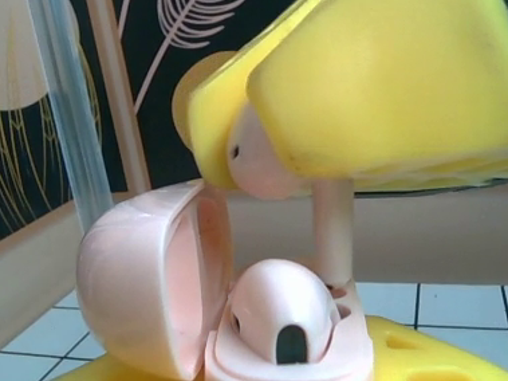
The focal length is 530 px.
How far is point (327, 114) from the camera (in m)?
0.068
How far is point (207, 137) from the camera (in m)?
0.081
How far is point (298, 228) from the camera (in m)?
0.788
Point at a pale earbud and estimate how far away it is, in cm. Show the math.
Location: (284, 315)
Opposite edges: (232, 292), (331, 332)
Apparent size = sqrt((331 - 232)^2 + (332 - 292)^2) = 107 px
Actual size: about 1.3 cm
Distance from the camera = focal length * actual size / apparent size = 530 * 1.3 / 107 = 6.4 cm
